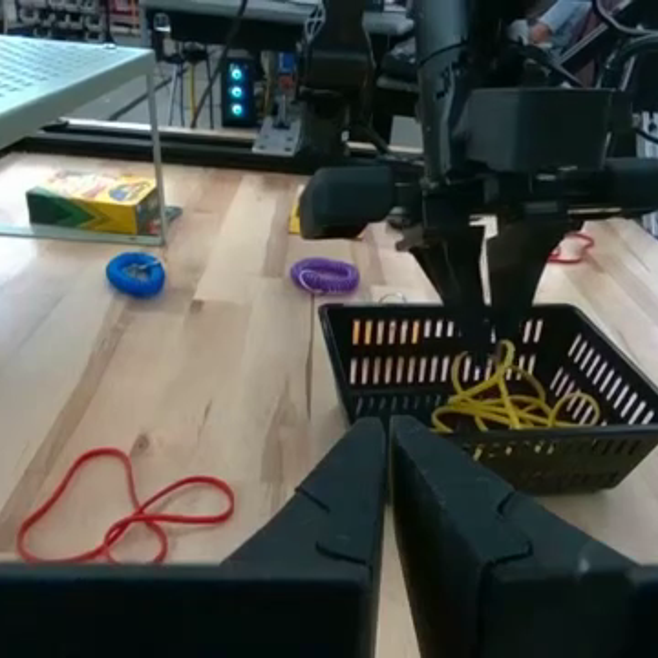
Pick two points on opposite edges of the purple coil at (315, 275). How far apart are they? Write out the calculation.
Physical span ≈ 5.5 cm
Opposite edges: (291, 275), (359, 275)
Span in pixels = 359 - 291 = 68 px
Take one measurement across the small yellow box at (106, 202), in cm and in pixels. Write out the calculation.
Physical span ≈ 11.2 cm
Opposite edges: (28, 197), (159, 206)
Span in pixels = sqrt((159 - 28)^2 + (206 - 197)^2) = 131 px
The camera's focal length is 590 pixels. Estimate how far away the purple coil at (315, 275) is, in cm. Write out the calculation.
Depth = focal length * physical span / span in pixels = 590 * 5.5 / 68 = 47.7 cm
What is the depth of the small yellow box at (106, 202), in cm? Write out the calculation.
Depth = focal length * physical span / span in pixels = 590 * 11.2 / 131 = 50.4 cm
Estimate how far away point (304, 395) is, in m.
0.35
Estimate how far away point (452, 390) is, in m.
0.36
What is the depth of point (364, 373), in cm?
34.6
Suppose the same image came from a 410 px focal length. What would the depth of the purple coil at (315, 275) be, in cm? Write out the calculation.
Depth = focal length * physical span / span in pixels = 410 * 5.5 / 68 = 33.2 cm
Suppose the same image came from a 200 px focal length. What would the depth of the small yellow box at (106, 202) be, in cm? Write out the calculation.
Depth = focal length * physical span / span in pixels = 200 * 11.2 / 131 = 17.1 cm
